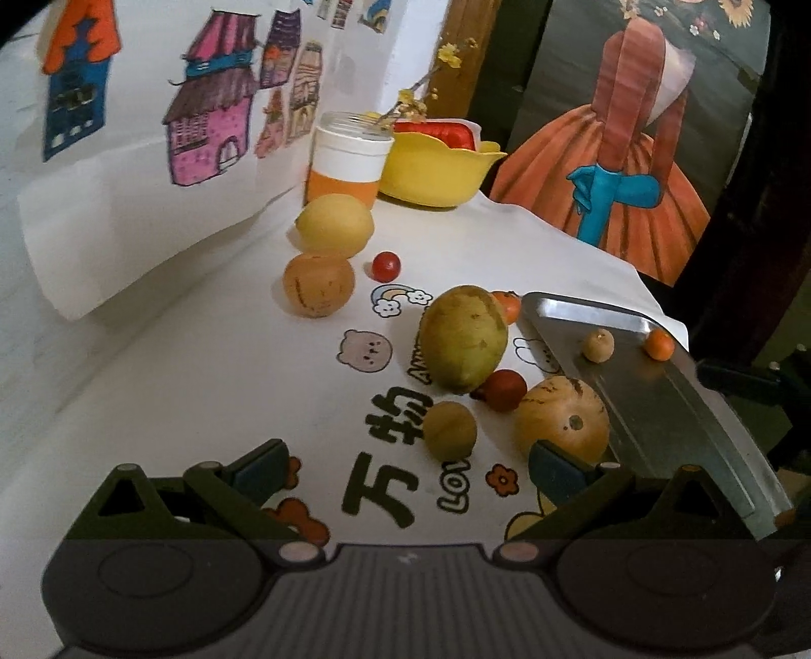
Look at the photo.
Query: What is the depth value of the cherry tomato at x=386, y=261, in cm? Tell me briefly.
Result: 29.2 cm from the camera.
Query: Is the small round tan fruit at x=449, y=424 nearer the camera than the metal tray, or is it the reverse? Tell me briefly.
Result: It's the small round tan fruit.
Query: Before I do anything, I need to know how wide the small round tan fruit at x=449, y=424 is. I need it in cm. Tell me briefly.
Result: Approximately 2.6 cm.
